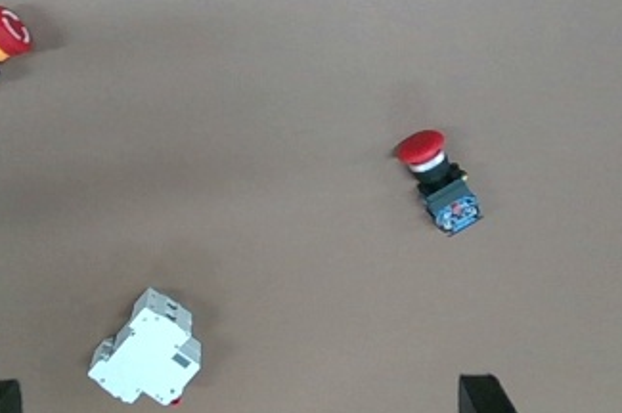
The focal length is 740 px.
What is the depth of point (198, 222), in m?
0.583
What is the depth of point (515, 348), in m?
0.633
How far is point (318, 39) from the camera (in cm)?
55.8
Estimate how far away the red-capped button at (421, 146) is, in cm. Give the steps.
Physical size ~ 3.6 cm
Opposite edges: (400, 158), (443, 136)
Size in pixels = sqrt((443 - 400)**2 + (158 - 136)**2) = 48 px
Distance = focal length * physical size / size in pixels = 740 * 3.6 / 48 = 55.5 cm
